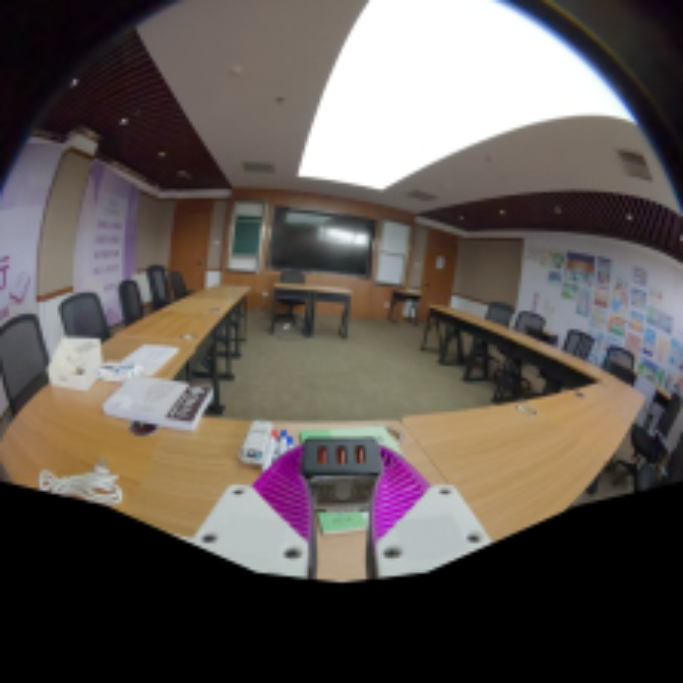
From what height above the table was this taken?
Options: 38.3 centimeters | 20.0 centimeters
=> 38.3 centimeters
